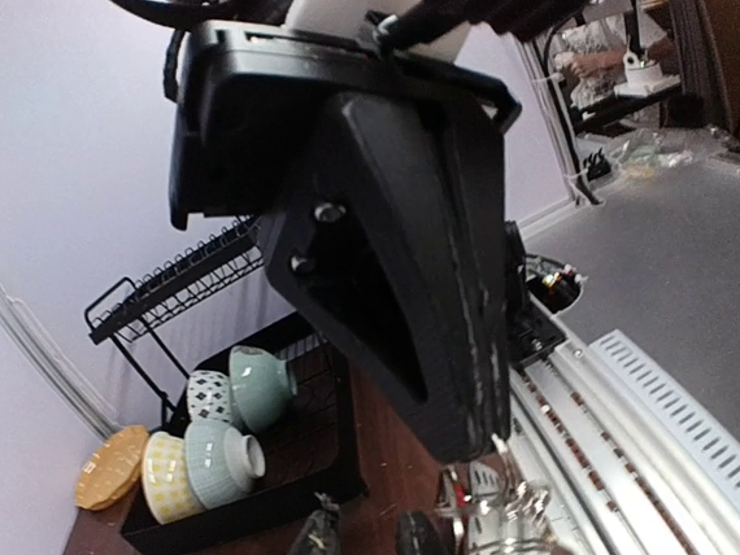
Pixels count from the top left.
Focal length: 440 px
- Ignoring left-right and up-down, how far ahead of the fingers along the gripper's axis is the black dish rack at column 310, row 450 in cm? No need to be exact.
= 31
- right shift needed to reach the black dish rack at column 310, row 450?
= No
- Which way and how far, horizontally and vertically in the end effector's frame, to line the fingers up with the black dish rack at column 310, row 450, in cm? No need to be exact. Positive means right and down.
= -7, 28
